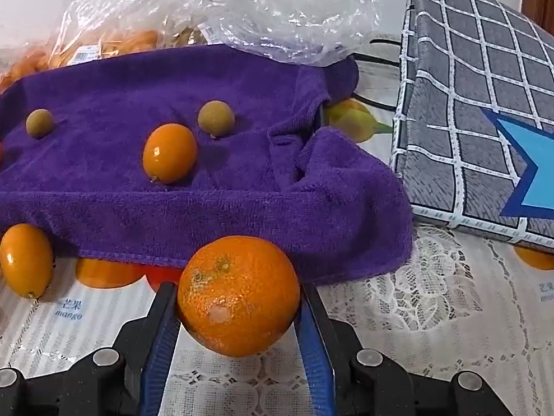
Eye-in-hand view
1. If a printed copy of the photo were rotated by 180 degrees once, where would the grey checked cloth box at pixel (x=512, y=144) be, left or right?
left
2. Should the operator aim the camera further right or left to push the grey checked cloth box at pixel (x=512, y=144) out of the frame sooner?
left
